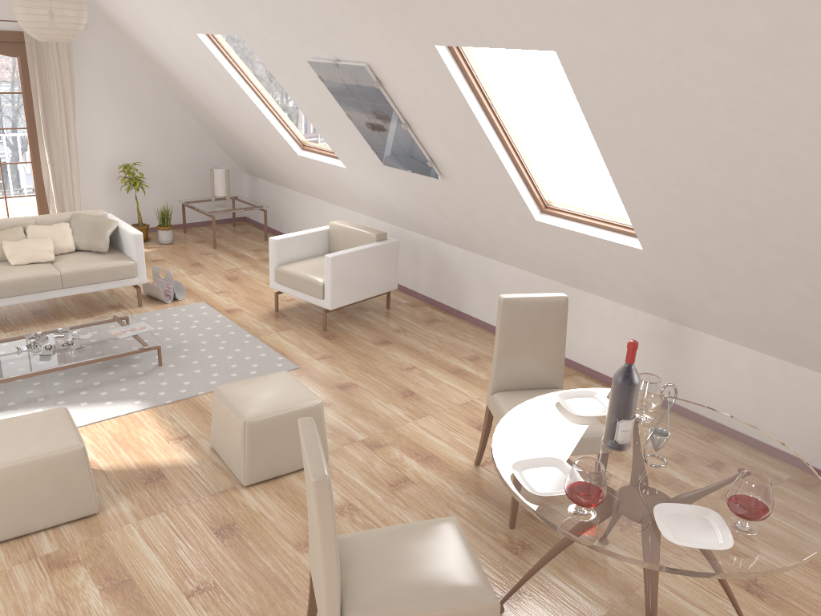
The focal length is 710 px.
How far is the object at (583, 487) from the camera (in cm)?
229.4
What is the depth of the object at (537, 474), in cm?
248.5
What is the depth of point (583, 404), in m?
3.007
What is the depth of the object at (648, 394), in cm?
293.1
